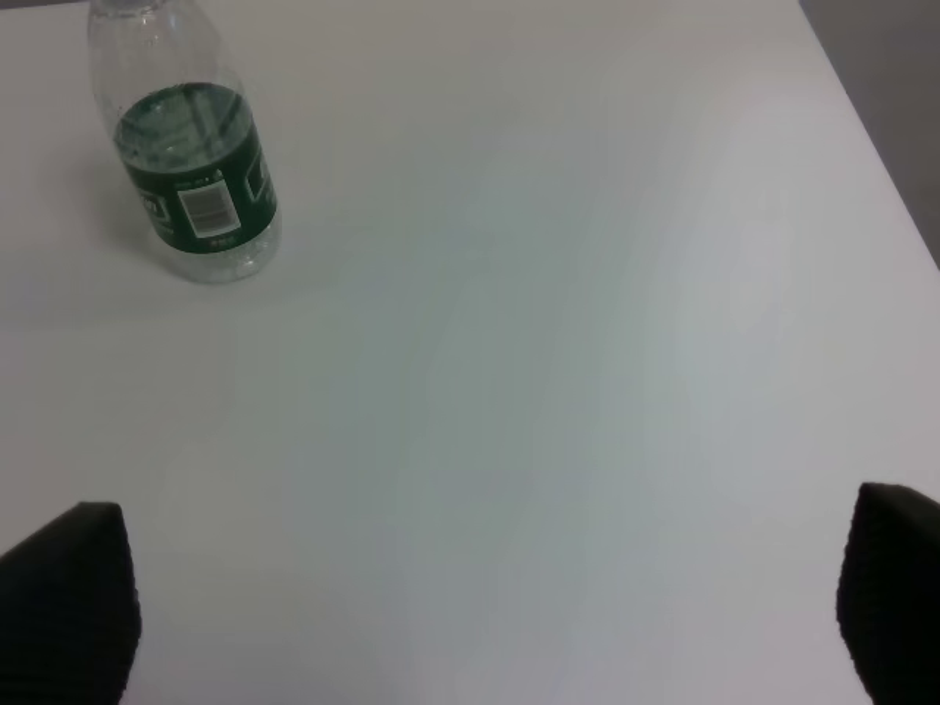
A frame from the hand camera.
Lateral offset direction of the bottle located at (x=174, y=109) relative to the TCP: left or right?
left
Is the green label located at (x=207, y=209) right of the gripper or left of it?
left
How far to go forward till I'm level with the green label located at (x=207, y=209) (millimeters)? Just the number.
289
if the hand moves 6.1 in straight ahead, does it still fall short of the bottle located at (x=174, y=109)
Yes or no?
Yes.
